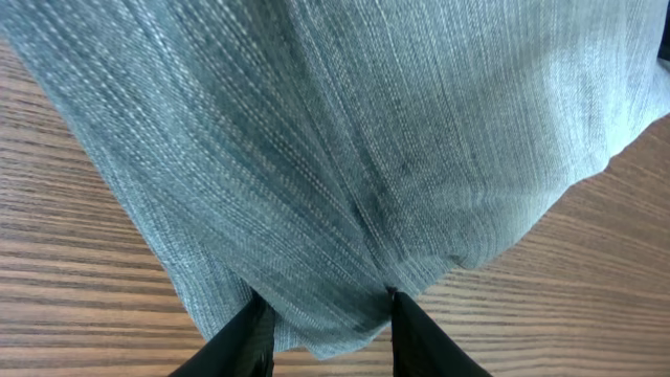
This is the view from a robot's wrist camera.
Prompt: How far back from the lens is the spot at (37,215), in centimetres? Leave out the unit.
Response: 10

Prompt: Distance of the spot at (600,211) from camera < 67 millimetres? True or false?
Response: false

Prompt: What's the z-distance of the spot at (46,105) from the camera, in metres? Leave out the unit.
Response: 0.09

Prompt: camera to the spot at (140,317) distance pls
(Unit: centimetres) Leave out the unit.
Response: 12

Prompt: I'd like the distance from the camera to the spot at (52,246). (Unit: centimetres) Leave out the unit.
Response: 10

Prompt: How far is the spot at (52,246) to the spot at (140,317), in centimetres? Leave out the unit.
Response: 4

